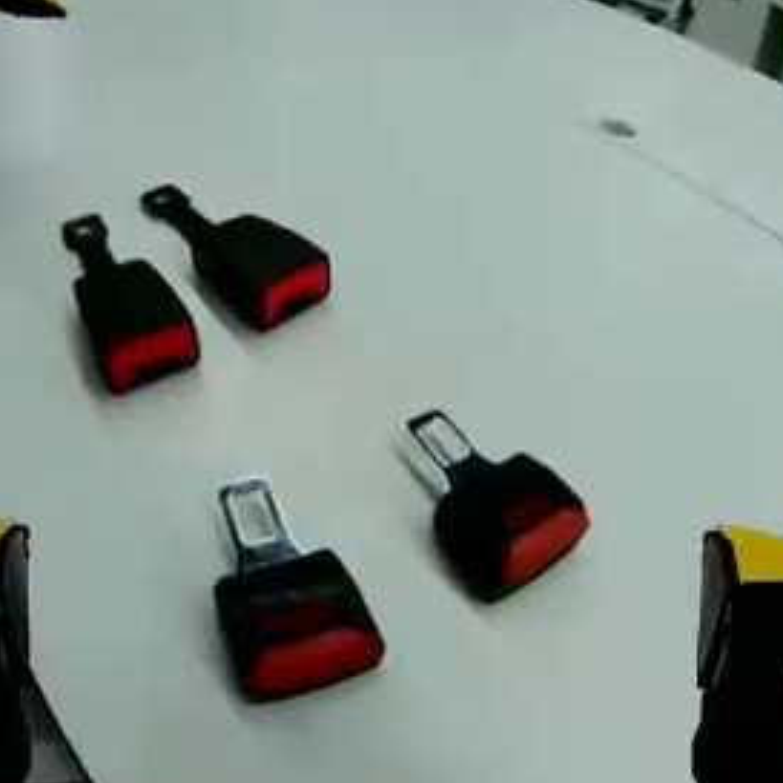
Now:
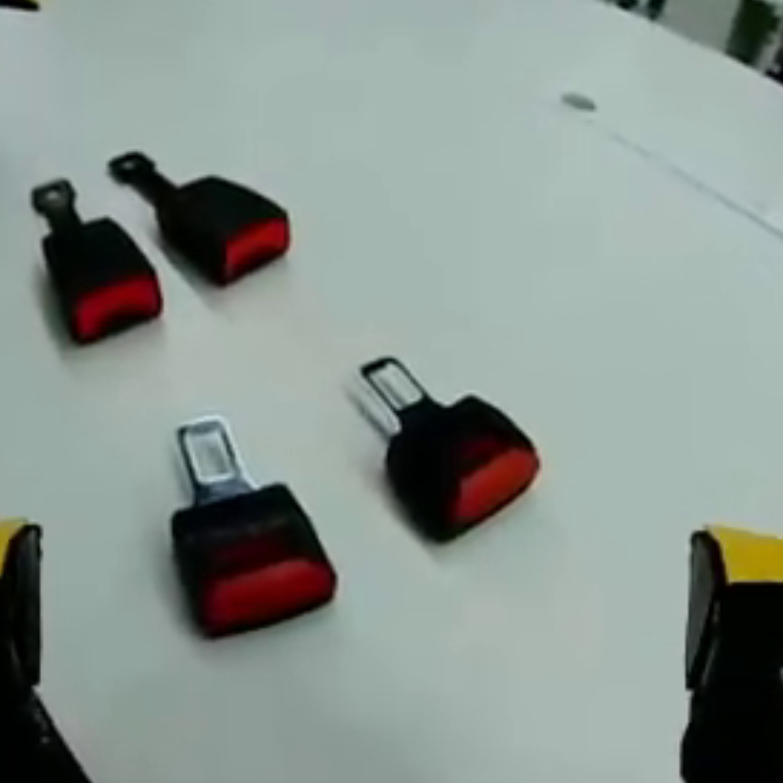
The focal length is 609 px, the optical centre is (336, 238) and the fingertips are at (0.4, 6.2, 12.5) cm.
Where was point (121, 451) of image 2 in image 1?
[162, 510]
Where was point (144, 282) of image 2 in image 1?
[181, 329]
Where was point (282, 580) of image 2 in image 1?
[329, 648]
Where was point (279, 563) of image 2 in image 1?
[327, 631]
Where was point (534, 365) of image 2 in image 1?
[579, 412]
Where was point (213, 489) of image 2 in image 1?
[258, 552]
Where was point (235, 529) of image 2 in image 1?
[281, 596]
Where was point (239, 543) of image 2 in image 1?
[285, 611]
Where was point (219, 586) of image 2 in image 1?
[265, 653]
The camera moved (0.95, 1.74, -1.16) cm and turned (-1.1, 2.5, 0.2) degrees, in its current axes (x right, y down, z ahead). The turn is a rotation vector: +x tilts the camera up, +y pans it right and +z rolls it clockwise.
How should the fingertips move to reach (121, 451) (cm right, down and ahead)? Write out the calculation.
Match in image 1: (162, 510)
Lens distortion: too large to triangulate
Depth ≈ 24.3 cm
Right of the camera ≈ -9.4 cm
Down from the camera ≈ 9.3 cm
Offset = (right, down, depth) - fingertips = (-9.4, 9.3, 24.3) - (0.4, 6.2, 12.5) = (-9.8, 3.1, 11.8) cm
Between the fingers? no
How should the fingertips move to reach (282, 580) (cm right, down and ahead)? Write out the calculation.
Match in image 1: (329, 648)
Lens distortion: too large to triangulate
Depth ≈ 18.7 cm
Right of the camera ≈ -1.9 cm
Down from the camera ≈ 11.9 cm
Offset = (right, down, depth) - fingertips = (-1.9, 11.9, 18.7) - (0.4, 6.2, 12.5) = (-2.3, 5.7, 6.2) cm
Between the fingers? no
